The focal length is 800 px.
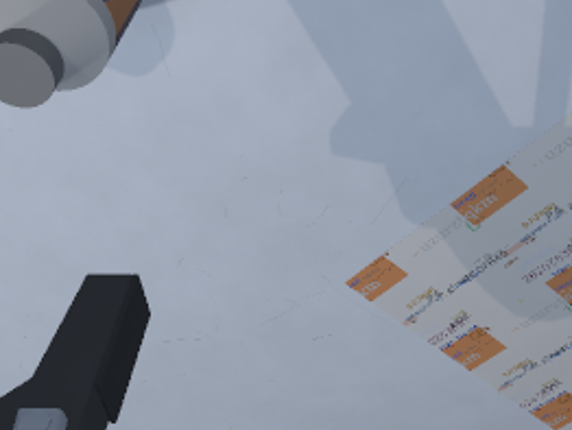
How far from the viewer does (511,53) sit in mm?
433

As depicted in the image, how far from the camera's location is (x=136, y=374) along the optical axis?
634mm

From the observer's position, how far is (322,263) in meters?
0.55

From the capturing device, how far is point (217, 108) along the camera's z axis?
0.48 m

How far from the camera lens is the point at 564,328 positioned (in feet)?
1.86

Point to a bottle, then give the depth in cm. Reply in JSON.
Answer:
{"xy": [62, 12], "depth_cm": 34.8}

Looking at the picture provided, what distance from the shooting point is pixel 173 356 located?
0.62m

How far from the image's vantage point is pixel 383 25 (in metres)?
0.43

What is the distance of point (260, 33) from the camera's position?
1.450ft
